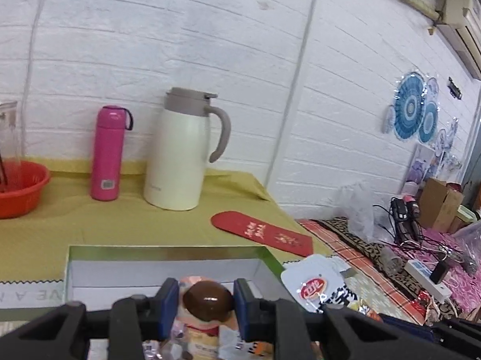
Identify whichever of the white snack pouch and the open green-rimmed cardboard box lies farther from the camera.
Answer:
the open green-rimmed cardboard box
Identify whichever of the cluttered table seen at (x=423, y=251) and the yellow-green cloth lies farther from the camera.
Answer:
the cluttered table
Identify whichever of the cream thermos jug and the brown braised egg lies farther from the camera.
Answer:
the cream thermos jug
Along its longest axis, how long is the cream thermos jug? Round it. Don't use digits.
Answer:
twenty-seven centimetres
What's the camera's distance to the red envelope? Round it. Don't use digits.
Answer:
sixty-three centimetres
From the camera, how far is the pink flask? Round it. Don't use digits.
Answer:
fifty-seven centimetres
